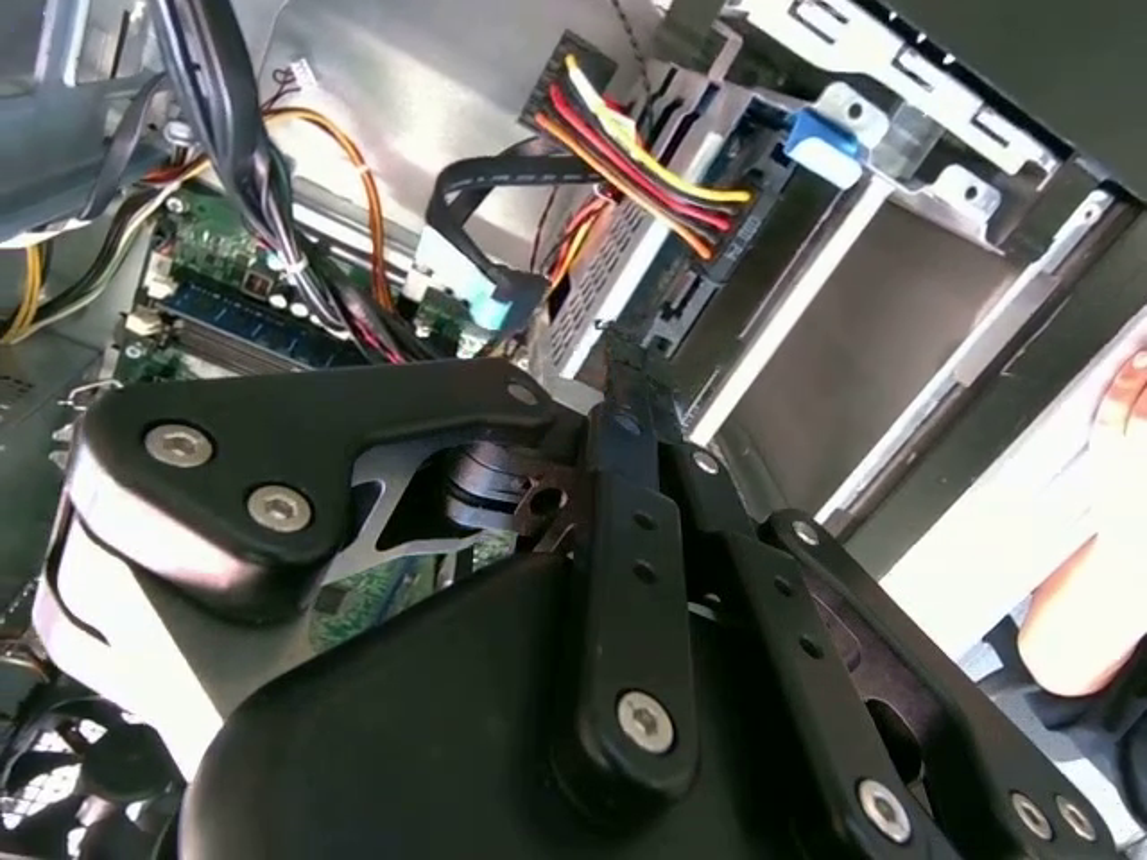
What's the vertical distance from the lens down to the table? 12.6 inches
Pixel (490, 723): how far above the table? 10.8 inches
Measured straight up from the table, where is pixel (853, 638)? 9.7 inches
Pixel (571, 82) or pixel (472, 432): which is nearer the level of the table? Pixel (571, 82)
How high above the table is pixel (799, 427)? 3.9 inches
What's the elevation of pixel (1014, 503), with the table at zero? 0.0 inches
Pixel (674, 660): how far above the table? 10.6 inches
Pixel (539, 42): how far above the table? 0.0 inches
